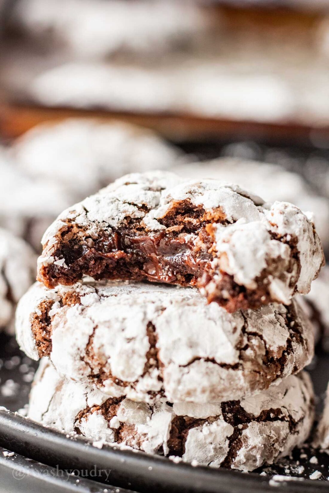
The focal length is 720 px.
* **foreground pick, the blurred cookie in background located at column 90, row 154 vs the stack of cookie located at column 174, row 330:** the stack of cookie
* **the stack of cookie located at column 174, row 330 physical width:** 5.6 cm
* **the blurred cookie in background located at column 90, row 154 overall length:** 7.1 cm
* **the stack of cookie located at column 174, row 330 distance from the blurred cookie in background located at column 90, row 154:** 18.1 cm
